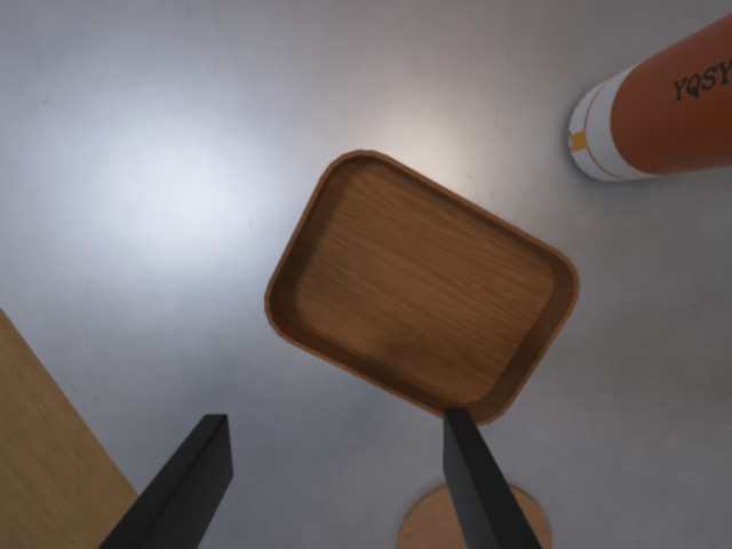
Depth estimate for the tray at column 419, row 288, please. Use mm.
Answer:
205 mm.
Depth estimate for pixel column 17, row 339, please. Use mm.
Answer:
1120 mm.
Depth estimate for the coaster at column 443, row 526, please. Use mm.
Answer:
232 mm.
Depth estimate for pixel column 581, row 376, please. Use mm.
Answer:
218 mm.
